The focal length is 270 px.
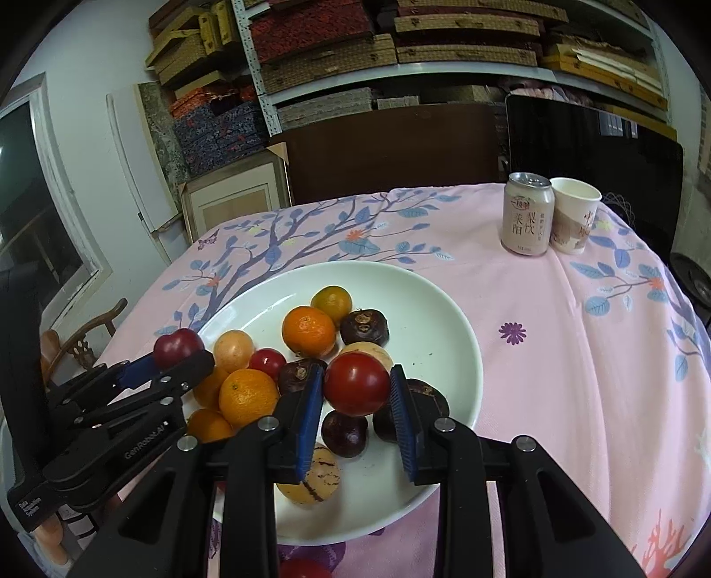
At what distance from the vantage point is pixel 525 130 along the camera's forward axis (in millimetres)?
651

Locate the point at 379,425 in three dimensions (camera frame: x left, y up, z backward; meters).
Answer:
(-0.013, -0.073, -0.155)

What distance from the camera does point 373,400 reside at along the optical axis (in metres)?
0.112

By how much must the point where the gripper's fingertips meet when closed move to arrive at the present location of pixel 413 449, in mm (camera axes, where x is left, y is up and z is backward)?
(-15, -4, 61)

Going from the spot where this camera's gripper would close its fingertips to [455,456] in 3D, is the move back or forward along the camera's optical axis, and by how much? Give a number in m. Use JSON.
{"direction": "back", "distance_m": 0.069}

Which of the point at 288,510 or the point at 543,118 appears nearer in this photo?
the point at 288,510

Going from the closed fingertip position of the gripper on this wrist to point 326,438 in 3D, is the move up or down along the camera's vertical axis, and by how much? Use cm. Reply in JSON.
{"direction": "down", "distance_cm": 4.5}

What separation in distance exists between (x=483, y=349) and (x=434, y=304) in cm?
5.6

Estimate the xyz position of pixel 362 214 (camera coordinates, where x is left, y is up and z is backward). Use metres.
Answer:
(-0.008, 0.146, -0.429)

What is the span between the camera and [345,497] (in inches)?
5.38

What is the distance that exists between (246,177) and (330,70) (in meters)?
0.577

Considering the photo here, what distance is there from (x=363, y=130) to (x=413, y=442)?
1055mm

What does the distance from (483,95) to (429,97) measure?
21.6 cm

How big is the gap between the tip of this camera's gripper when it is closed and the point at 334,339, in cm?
8.9

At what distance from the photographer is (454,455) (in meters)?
0.061

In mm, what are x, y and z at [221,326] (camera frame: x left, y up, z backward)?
(140, -23, -259)

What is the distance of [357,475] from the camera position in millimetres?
149

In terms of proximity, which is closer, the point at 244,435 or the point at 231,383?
the point at 244,435

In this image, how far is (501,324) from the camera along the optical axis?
22.2cm

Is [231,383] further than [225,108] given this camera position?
No

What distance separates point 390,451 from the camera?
15.7 cm

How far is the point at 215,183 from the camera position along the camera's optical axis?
3.516ft

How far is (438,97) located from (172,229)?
4.641 feet

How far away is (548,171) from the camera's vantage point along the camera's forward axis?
71.2cm

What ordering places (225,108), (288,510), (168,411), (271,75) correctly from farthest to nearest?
(225,108), (271,75), (288,510), (168,411)

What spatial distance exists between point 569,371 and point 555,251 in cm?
18.3

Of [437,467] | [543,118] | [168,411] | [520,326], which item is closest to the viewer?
[437,467]
